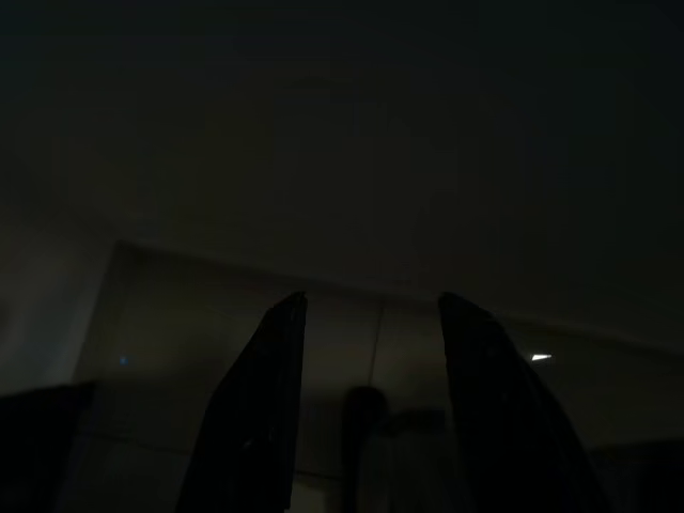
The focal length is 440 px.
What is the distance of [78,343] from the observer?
1.796 feet

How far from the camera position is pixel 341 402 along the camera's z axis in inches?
24.15

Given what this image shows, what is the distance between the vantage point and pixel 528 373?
7.9 cm

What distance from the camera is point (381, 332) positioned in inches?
25.37

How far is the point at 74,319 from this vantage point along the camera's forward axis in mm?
532

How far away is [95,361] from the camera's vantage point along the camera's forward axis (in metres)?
0.589

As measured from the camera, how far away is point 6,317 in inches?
16.56

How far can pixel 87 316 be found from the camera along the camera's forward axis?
21.79 inches

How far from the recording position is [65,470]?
567 millimetres
